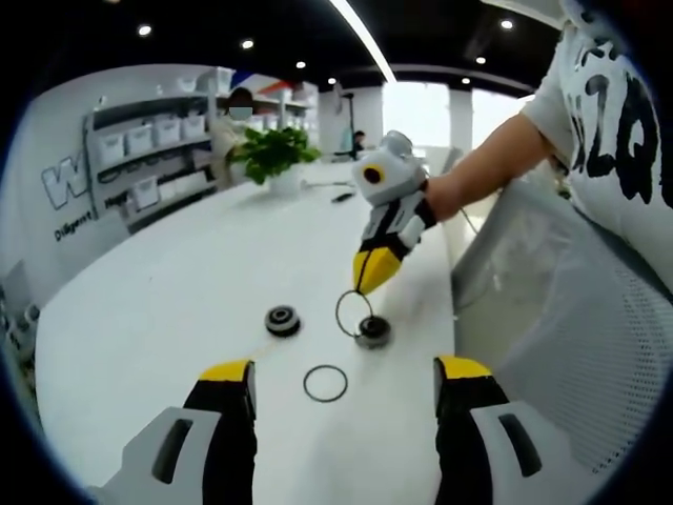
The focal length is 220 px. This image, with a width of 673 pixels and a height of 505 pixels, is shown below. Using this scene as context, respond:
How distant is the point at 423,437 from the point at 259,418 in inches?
5.83

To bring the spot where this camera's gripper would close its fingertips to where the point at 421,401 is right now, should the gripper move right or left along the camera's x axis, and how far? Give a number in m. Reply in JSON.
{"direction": "right", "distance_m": 0.071}

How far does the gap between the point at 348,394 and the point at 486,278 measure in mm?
249

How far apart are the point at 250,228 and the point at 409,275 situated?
43.2 cm

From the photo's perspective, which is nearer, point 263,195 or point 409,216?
point 409,216

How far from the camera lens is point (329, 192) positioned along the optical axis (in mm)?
867

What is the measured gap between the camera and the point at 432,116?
12.627ft

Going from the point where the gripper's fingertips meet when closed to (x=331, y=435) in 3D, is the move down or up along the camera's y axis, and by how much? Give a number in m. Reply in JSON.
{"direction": "down", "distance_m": 0.093}

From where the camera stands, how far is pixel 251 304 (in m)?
0.30

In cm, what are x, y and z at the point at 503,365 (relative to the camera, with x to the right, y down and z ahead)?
(18.1, 12.0, 18.3)

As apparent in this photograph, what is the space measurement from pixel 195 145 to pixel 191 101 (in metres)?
0.57

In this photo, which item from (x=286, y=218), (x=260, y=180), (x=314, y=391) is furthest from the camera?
(x=260, y=180)

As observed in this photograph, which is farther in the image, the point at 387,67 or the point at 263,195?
the point at 387,67

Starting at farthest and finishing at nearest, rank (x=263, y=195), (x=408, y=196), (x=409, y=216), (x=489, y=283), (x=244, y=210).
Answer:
(x=263, y=195)
(x=244, y=210)
(x=489, y=283)
(x=408, y=196)
(x=409, y=216)

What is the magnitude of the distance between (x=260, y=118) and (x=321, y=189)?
2.86 metres

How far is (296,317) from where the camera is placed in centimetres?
25.8

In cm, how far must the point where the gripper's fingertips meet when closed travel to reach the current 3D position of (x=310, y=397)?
10.5

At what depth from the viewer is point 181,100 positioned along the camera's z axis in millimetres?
1430

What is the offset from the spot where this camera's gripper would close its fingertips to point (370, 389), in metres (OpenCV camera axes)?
(0.024, 0.067, 0.072)

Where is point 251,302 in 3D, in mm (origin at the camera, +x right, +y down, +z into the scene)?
(-133, 65, 307)

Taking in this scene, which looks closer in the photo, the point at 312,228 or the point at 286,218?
the point at 312,228

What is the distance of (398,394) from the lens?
0.593ft

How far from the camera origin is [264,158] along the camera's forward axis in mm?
758

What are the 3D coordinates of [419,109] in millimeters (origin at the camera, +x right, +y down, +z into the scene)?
(1668, -3225, 3876)

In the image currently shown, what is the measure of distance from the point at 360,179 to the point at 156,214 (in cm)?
255.2

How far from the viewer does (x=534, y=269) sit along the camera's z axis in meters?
0.19

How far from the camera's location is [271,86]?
2.98 m
